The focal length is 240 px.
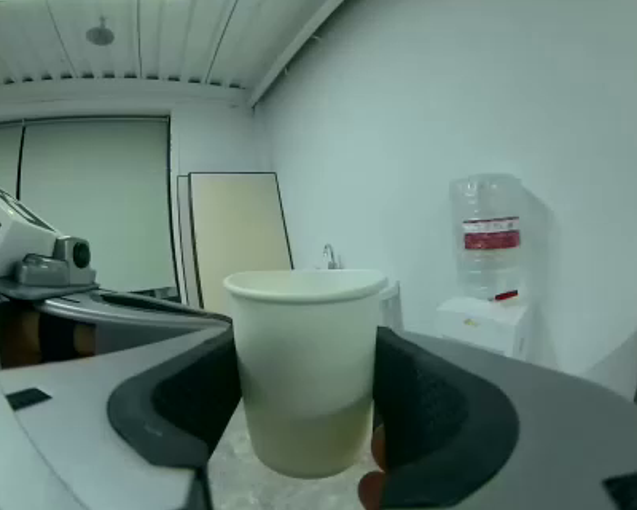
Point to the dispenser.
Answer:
(486, 287)

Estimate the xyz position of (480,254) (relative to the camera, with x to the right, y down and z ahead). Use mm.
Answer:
(543, 14, 740)

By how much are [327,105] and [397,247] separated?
1.16 metres

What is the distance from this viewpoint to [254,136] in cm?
246.3

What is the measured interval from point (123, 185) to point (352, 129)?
2.33 m

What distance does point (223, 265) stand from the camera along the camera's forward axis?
6.617 ft

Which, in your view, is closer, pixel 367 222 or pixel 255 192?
pixel 367 222

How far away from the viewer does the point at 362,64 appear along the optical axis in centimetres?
124.1

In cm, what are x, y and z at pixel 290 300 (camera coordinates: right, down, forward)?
(-1.0, 1.7, 9.0)

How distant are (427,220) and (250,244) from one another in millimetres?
1557

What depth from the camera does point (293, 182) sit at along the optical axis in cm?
211.8

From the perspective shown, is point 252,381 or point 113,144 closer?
point 252,381

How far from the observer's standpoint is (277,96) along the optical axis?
83.37 inches

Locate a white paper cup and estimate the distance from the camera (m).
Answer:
[303, 370], 0.096 m

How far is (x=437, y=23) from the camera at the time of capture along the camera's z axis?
79.8cm

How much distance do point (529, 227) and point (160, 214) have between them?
2859 mm

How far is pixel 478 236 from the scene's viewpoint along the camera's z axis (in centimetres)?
73.3

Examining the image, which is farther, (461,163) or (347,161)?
(347,161)

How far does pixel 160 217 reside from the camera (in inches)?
86.70
